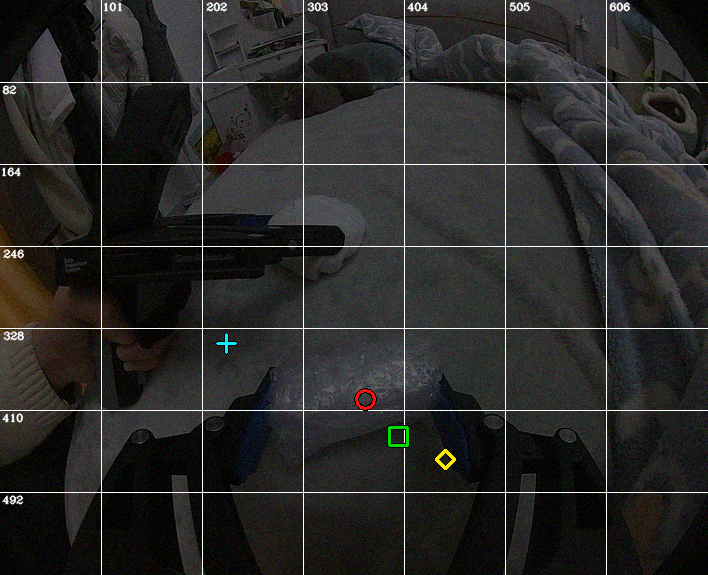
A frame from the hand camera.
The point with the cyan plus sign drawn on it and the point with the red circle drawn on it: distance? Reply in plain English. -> A straight line from the point with the cyan plus sign drawn on it to the point with the red circle drawn on it would be 11.0 centimeters long.
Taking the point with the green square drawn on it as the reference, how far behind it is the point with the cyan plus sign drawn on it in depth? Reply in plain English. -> From the viewpoint, the point with the cyan plus sign drawn on it is farther than the point with the green square drawn on it by approximately 4.7 centimeters.
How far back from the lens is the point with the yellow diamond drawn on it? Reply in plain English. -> The point with the yellow diamond drawn on it lies at roughly 10.1 centimeters from the camera.
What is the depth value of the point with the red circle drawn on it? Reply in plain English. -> The depth of the point with the red circle drawn on it is 8.9 centimeters.
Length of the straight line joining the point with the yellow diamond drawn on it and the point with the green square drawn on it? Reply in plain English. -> The Euclidean distance from the point with the yellow diamond drawn on it to the point with the green square drawn on it measures 2.5 centimeters.
